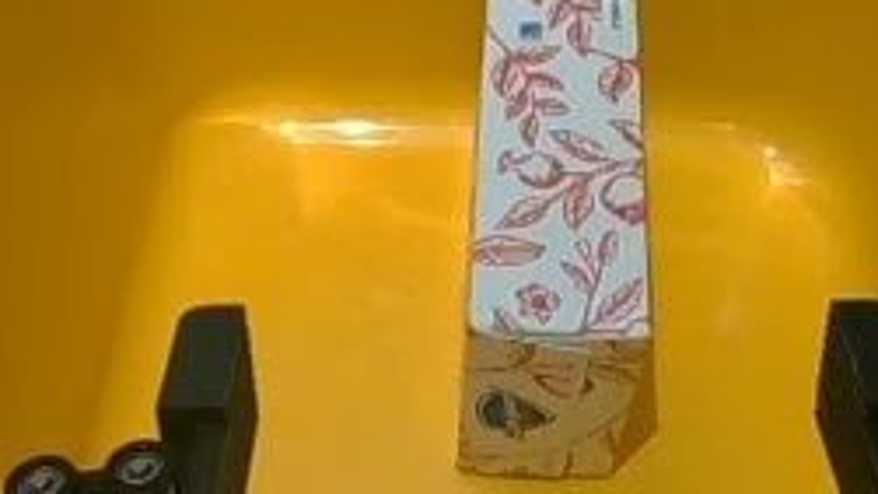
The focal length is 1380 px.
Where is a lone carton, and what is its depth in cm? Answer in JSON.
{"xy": [561, 159], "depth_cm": 29.1}
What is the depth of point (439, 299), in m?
0.343
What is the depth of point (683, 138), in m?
0.372
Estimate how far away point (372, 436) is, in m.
0.319
